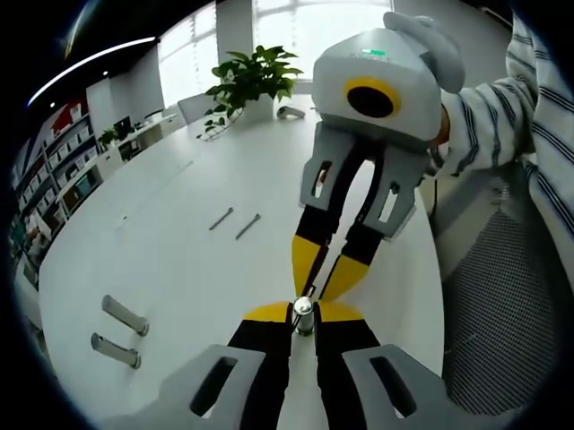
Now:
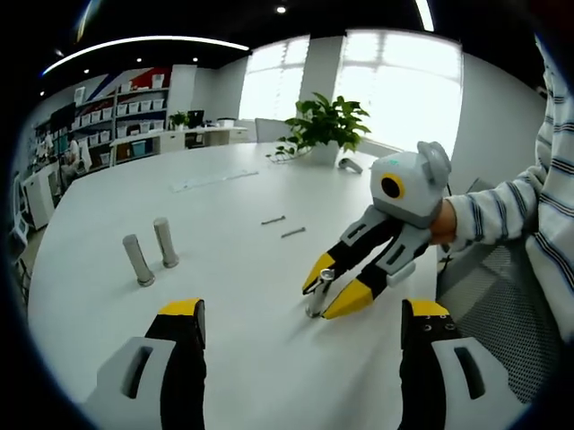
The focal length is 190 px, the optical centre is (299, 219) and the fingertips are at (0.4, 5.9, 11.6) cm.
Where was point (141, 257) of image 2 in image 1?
[113, 346]
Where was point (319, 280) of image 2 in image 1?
[297, 315]
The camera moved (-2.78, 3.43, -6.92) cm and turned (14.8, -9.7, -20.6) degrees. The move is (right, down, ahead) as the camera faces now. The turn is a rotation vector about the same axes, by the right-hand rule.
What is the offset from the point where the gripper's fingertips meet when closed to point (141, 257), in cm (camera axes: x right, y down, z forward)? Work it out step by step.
Same point in image 1: (113, 346)
Lens distortion: too large to triangulate
Depth by eye ≈ 15.8 cm
Right of the camera ≈ -18.3 cm
Down from the camera ≈ 4.5 cm
Offset = (right, down, depth) - fingertips = (-18.3, 4.5, 15.8) - (0.4, 5.9, 11.6) = (-18.7, -1.4, 4.2) cm
Is that point where the fingertips would close? no
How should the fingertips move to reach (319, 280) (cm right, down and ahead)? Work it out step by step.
Same point in image 1: (297, 315)
Lens distortion: small
With the camera's turn undone = (297, 315) rotated by (-14.8, 9.7, 20.6) degrees = (281, 384)
Disparity in y = 384 - 280 = 104 px
Pixels from centre = 384 - 219 = 165 px
Depth = (focal length · move down - pixels from centre · move ahead) / disparity = (190 · 3.43 - 165 · (-6.92)) / 104 = (651.7 - (-1141.8)) / 104 = 1793.5 / 104 = 17.2 cm
Right of the camera ≈ 1.9 cm
Down from the camera ≈ 5.8 cm
Offset = (right, down, depth) - fingertips = (1.9, 5.8, 17.2) - (0.4, 5.9, 11.6) = (1.5, -0.1, 5.6) cm
Is that point where the fingertips would close? no
